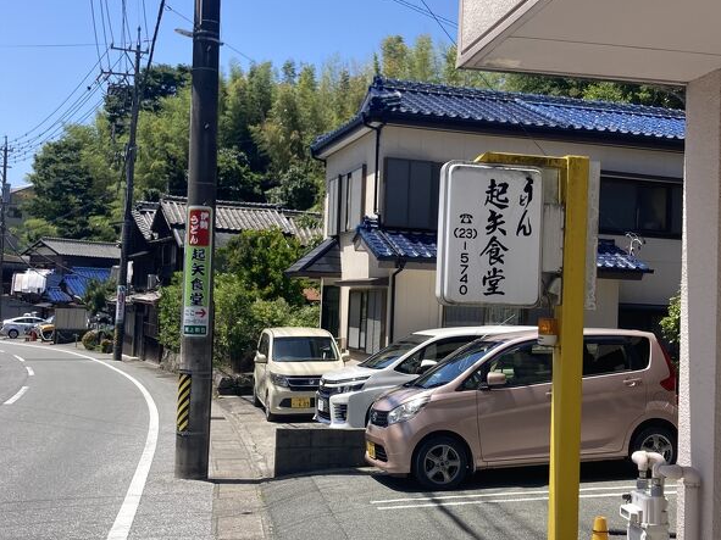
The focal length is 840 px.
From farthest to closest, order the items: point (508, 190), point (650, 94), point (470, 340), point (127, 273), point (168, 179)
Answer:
point (168, 179), point (127, 273), point (650, 94), point (470, 340), point (508, 190)

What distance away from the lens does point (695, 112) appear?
4624 millimetres

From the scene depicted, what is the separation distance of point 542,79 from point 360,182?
582 inches

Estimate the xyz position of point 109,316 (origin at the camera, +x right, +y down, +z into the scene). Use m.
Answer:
(-15.00, 2.77, 50.33)

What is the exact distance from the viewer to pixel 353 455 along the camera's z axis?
10.9m

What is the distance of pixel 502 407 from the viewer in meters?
9.72

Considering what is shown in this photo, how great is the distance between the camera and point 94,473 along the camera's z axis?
10.9 metres

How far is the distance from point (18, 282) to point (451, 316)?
5240cm

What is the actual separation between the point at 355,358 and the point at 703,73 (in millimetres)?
15749

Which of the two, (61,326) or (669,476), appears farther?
(61,326)

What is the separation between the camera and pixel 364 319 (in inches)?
759

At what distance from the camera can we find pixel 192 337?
11.4 meters

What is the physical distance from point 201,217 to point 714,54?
8.13 m

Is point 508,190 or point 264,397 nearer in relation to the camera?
point 508,190

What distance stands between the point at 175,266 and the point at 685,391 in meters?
36.6

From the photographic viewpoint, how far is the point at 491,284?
4033 mm

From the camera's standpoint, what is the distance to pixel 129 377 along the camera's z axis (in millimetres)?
27309

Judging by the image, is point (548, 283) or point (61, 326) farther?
point (61, 326)

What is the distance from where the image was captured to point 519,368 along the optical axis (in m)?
10.1

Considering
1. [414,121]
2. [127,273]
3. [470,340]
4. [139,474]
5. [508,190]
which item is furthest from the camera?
[127,273]

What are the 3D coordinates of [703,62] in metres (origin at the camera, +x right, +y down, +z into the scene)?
(1.82, -1.10, 4.41)

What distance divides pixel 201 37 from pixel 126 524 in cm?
647

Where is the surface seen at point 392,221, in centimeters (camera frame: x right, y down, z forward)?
(67, -102, 1760)
